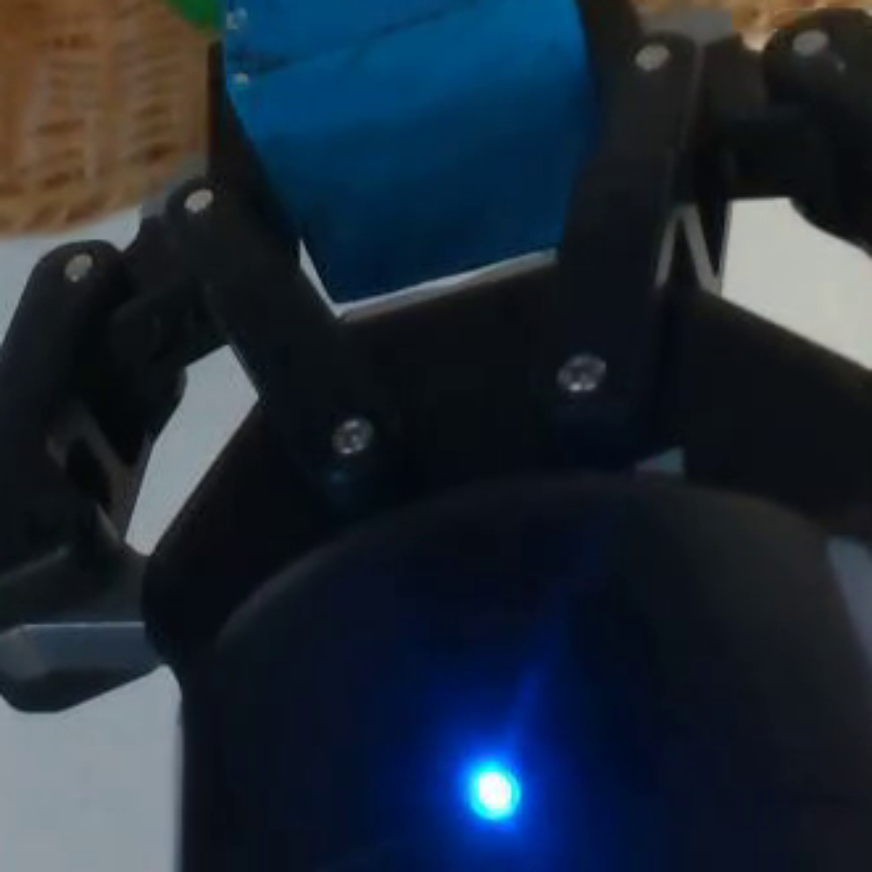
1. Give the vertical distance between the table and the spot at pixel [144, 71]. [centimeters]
It's 3.3 cm up.
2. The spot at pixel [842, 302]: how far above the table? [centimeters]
Its height is 0.0 cm.
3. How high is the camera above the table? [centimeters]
The camera is at 37.4 cm.
